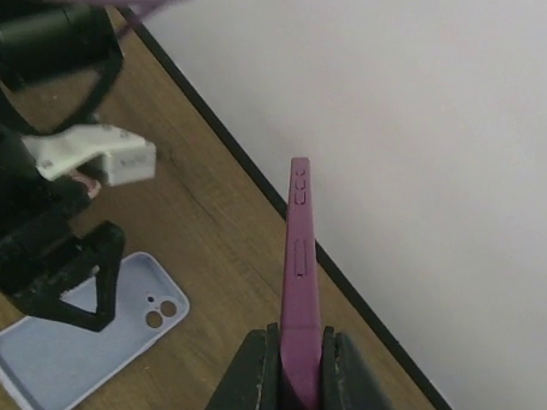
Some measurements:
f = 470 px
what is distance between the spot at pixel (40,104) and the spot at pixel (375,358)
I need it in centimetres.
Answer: 45.8 cm
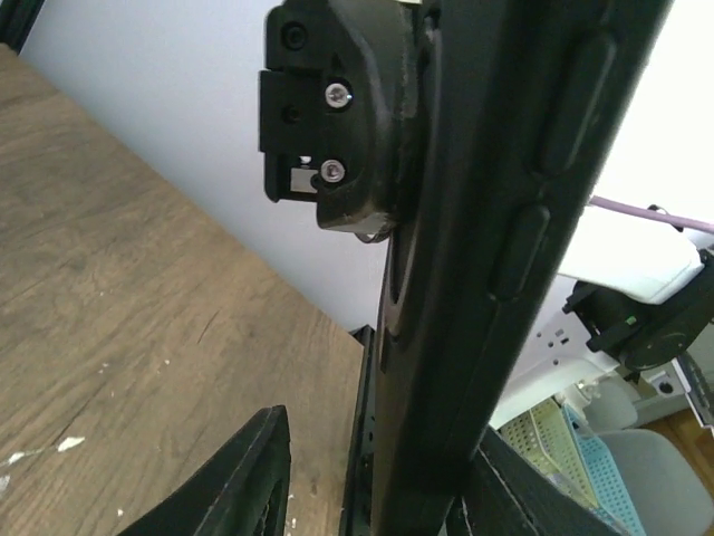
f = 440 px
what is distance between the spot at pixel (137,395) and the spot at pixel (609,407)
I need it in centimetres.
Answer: 165.2 cm
